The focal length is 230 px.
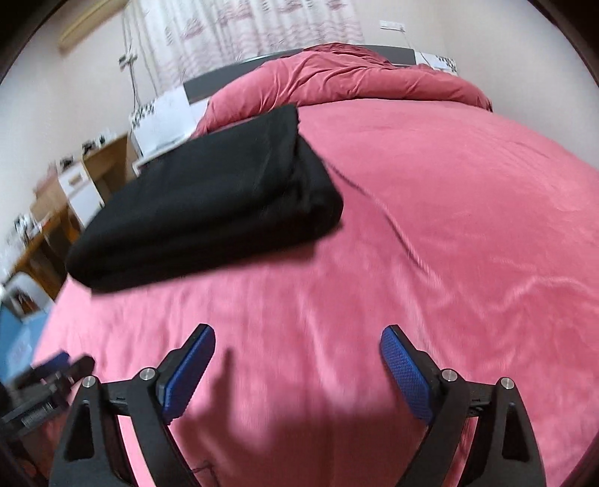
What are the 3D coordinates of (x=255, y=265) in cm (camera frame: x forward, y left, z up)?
(17.0, 3.2, -0.3)

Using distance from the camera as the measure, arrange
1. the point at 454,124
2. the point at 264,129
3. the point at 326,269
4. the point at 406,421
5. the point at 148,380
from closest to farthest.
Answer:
the point at 148,380, the point at 406,421, the point at 326,269, the point at 264,129, the point at 454,124

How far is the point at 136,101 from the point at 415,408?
2286 mm

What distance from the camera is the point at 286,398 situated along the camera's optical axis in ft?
0.342

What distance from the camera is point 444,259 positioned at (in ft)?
0.446

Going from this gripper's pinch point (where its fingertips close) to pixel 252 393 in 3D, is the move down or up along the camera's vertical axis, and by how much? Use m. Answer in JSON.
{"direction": "down", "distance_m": 0.036}

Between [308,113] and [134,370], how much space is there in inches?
29.93

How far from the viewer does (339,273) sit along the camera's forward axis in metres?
0.150

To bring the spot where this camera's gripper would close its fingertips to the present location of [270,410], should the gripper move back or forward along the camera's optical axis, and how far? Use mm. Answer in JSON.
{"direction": "back", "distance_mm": 28}

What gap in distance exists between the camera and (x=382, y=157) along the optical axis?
25.4cm

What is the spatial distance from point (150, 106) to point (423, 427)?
208.0cm

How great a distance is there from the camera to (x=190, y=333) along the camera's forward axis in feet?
0.466

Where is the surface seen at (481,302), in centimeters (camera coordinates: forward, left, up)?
(10.8, -11.4, -2.6)

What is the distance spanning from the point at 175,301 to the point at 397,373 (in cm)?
16.5

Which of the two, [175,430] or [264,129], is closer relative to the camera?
[175,430]

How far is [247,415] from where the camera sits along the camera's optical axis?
0.100 meters

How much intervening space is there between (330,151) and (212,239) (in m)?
0.229

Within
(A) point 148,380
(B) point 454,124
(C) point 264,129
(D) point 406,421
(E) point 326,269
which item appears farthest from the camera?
(B) point 454,124

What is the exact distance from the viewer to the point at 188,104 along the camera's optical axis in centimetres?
126.6

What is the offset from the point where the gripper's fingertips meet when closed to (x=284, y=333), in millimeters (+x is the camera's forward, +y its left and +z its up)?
(1, 9, -6)

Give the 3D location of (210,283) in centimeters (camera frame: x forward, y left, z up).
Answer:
(16.9, 6.8, -1.7)

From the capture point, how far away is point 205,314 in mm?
150

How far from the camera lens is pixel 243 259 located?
0.572 ft

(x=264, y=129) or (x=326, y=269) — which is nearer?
(x=326, y=269)

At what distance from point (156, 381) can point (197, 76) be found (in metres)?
1.886

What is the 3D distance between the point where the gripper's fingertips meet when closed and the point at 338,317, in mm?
23
